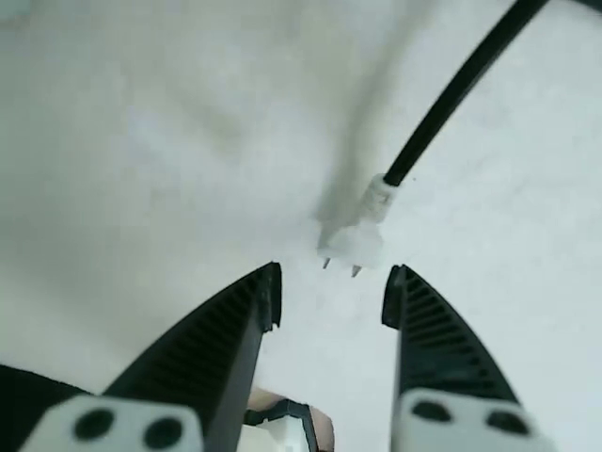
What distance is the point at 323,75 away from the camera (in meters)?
0.124

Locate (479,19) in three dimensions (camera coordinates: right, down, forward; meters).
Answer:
(0.044, -0.054, 0.112)

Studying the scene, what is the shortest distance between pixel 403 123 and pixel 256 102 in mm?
46

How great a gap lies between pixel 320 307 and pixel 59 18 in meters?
0.137

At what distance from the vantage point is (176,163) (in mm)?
146

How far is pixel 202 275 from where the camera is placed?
178 millimetres

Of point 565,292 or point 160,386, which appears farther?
point 565,292

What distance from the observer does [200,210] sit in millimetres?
157

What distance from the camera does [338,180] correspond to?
0.475 ft

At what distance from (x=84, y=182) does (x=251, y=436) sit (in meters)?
0.146

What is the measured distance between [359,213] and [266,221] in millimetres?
35

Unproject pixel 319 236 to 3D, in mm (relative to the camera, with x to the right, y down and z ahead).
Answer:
(3, 4, 160)

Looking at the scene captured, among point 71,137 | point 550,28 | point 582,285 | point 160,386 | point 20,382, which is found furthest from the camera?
point 20,382

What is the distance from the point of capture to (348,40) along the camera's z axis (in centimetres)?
11.8

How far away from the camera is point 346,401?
0.741 feet

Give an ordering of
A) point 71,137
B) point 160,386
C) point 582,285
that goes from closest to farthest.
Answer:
point 160,386 < point 71,137 < point 582,285

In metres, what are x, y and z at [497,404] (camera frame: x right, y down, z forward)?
(0.034, 0.032, 0.077)

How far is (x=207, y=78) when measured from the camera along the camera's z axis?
0.417 feet

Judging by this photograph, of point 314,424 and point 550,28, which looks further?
point 314,424

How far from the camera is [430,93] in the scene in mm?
125

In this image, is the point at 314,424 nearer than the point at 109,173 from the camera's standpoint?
No

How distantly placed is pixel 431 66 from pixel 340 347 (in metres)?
0.131

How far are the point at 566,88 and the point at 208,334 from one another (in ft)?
0.388
